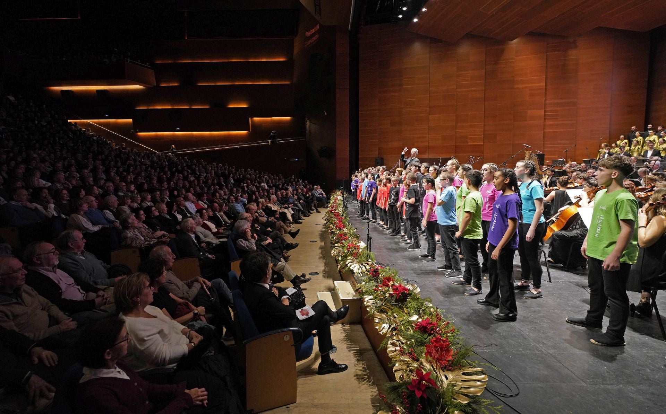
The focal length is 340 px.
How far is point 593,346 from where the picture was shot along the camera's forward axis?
9.07ft

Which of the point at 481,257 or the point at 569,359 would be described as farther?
the point at 481,257

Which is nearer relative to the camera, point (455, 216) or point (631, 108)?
point (455, 216)

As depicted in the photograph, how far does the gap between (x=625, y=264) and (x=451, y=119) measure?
13.6 meters

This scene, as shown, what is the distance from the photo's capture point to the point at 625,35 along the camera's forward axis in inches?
527

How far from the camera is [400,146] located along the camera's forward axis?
15867 mm

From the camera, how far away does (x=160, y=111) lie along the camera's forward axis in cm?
1947

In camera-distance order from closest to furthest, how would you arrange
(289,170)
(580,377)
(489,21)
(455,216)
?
(580,377) → (455,216) → (489,21) → (289,170)

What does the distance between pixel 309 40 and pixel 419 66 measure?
6.26m

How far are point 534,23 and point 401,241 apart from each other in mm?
10867

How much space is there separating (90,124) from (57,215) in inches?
697

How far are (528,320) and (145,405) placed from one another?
3.26 m

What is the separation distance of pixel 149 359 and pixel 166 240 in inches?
118

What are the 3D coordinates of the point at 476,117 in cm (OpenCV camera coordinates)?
(638, -401, 1505)

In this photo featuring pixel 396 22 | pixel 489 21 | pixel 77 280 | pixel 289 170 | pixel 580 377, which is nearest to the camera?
pixel 580 377

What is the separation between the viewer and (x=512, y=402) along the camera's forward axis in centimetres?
212

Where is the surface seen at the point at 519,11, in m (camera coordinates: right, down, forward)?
(6.43, -6.76, 11.66)

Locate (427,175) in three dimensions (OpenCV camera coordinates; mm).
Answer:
(1763, -598, 6316)

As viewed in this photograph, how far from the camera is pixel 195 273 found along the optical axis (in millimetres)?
3844

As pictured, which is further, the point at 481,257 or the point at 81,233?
the point at 481,257

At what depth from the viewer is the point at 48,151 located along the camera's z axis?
9.33 metres

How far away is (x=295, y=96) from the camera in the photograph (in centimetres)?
1988

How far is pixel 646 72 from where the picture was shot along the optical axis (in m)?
13.5
